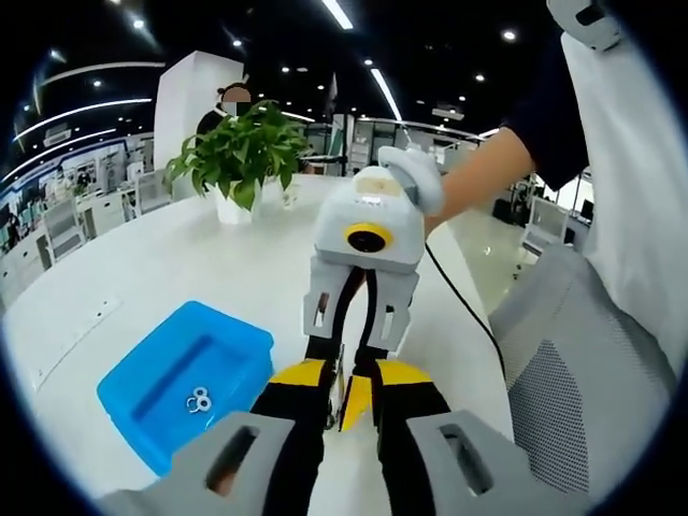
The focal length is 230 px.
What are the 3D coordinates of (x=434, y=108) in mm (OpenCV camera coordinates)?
(2061, -3623, 4284)

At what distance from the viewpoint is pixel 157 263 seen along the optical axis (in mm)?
357

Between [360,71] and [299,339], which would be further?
[360,71]

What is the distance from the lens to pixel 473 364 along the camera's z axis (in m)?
0.22

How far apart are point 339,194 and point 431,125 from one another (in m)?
6.11

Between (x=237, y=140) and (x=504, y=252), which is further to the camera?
(x=504, y=252)

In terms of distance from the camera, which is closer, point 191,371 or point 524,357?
point 191,371

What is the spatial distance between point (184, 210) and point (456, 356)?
0.97 m

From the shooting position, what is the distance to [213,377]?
0.18 metres

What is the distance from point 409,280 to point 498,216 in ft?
18.54

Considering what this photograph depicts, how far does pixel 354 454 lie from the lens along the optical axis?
13.5 centimetres

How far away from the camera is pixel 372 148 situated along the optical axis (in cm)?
522.3

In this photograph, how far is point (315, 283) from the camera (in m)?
0.17

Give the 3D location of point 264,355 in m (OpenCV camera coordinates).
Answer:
(-0.075, 0.086, 0.181)

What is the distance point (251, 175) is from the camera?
47.7cm

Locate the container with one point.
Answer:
(162, 377)

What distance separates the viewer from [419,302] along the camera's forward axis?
33.2 centimetres

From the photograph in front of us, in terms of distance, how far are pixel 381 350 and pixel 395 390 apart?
73mm

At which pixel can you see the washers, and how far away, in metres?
[197, 402], 0.145 metres

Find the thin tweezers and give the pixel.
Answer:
(343, 396)
